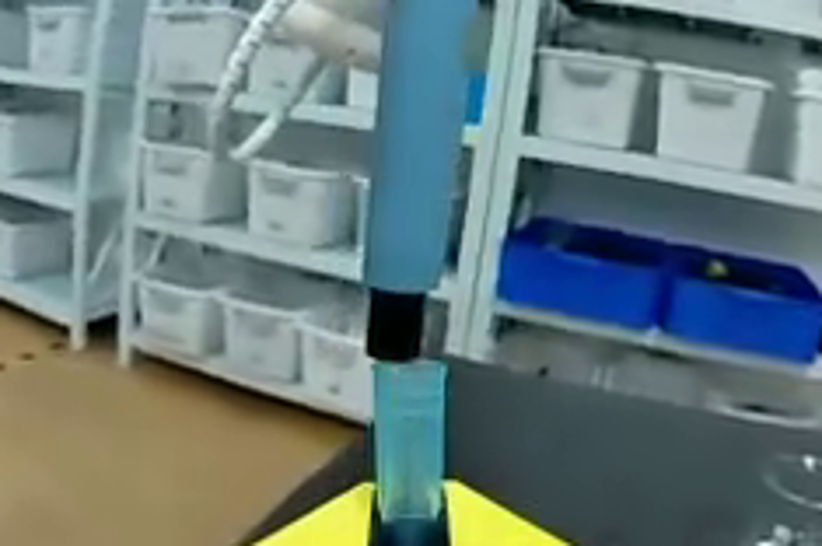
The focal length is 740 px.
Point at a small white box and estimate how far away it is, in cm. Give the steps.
Position in the image: (589, 89)
Endpoints: (540, 89), (634, 105)
Size in the image = √((634 - 540)² + (105 - 89)²) = 95 px
Real size ≈ 24.4 cm
Distance from the camera = focal length · real size / size in the image = 740 · 24.4 / 95 = 190.1 cm
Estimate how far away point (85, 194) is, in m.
2.364
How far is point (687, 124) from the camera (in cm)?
172.9
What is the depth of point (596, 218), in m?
2.349
